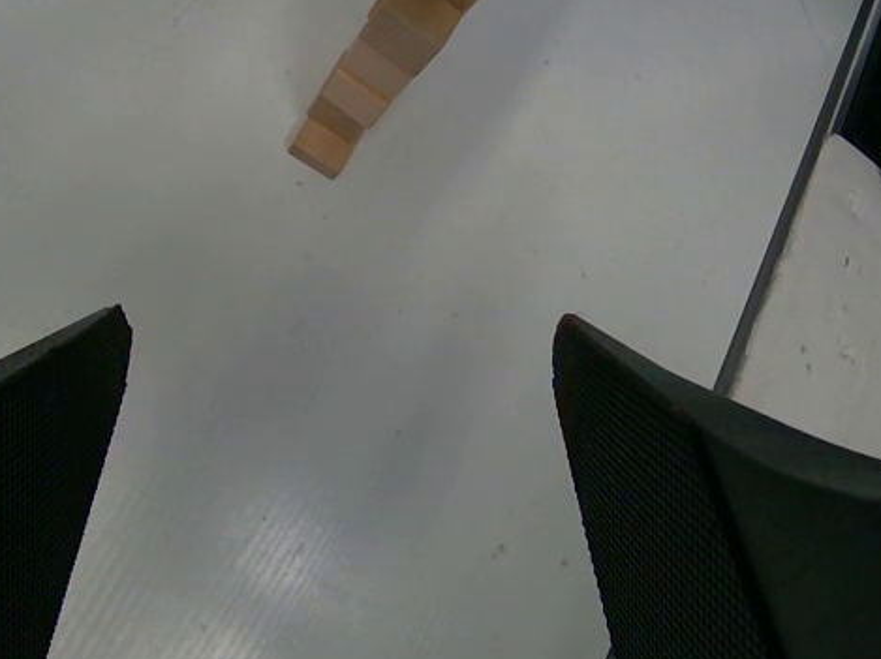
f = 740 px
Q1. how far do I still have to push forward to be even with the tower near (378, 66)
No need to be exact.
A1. 0.18 m in the pointing direction.

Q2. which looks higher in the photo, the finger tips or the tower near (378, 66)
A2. The tower near (378, 66) is higher in the photo.

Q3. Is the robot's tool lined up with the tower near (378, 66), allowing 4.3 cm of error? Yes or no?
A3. no

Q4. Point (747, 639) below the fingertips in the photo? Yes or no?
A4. Yes.

